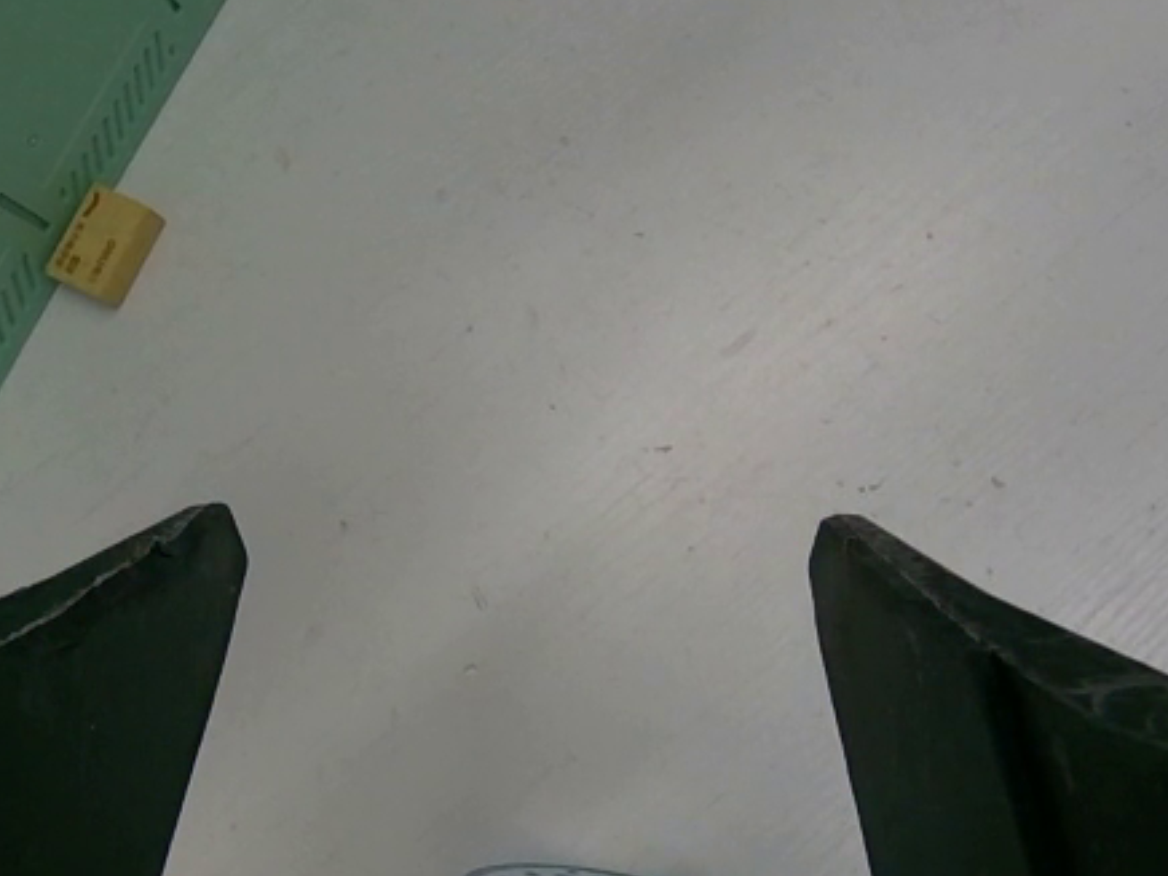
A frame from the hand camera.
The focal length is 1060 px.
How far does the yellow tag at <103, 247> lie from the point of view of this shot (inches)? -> 12.6 in
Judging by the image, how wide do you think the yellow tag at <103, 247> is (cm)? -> 2.5 cm
